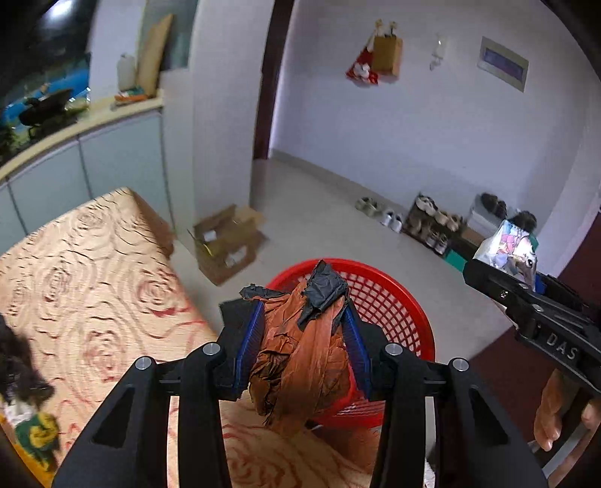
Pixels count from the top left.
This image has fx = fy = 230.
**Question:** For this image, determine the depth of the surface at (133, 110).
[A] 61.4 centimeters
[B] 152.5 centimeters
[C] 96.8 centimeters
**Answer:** A

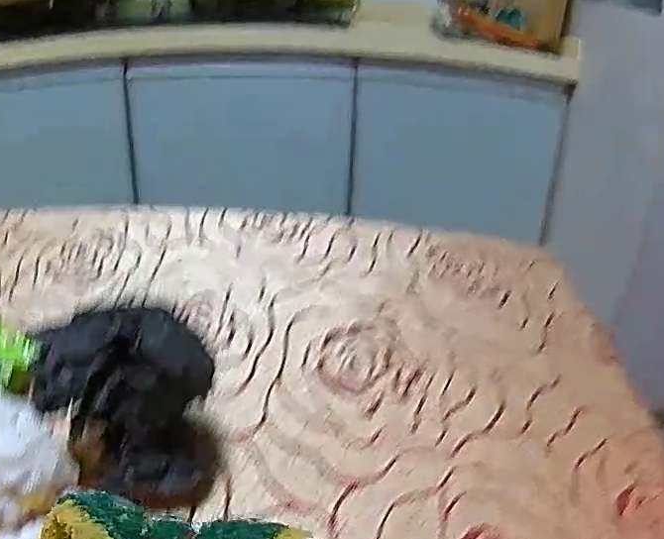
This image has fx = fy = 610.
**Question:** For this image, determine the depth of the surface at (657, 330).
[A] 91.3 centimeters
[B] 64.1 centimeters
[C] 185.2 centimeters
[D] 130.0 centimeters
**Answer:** A

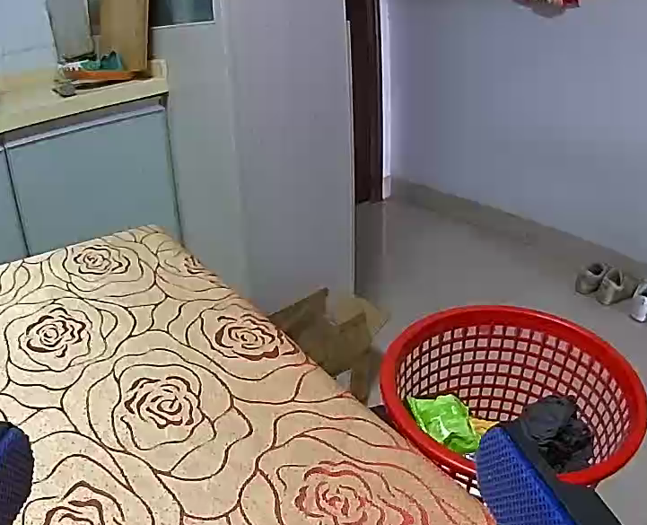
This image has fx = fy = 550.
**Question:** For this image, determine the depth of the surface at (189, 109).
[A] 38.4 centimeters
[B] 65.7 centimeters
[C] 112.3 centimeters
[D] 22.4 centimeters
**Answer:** C

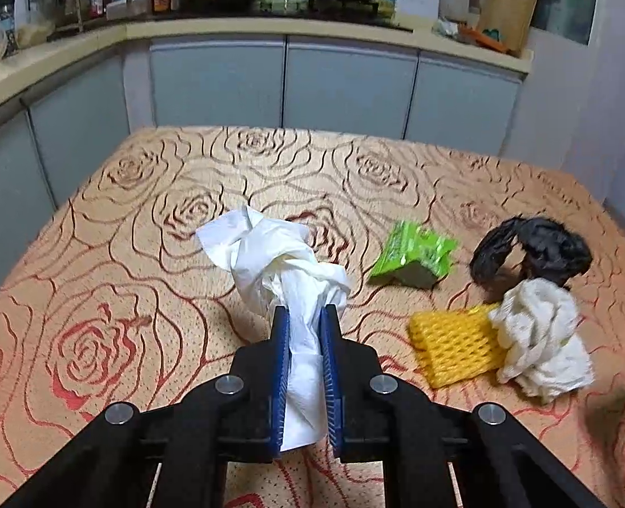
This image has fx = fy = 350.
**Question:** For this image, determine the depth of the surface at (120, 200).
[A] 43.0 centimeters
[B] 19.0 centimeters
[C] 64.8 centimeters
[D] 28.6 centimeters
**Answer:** D

